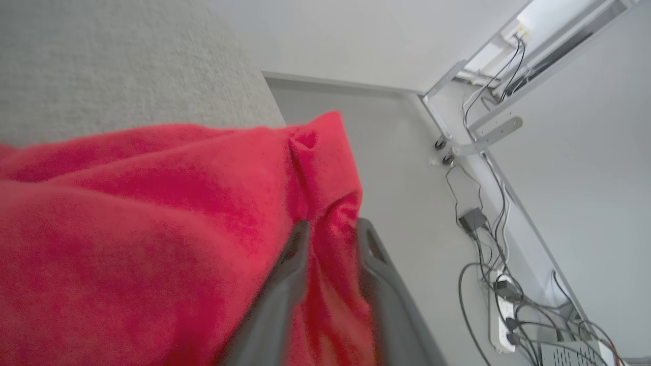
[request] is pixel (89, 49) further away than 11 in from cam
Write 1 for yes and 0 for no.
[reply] 0
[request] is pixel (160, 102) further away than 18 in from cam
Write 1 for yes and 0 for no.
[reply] 0
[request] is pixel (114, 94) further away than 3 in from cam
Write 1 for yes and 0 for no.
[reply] 1
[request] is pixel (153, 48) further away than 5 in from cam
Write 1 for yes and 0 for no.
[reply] 1
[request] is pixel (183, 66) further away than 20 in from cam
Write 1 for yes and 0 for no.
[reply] 0
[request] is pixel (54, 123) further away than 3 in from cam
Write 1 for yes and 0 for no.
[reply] 1
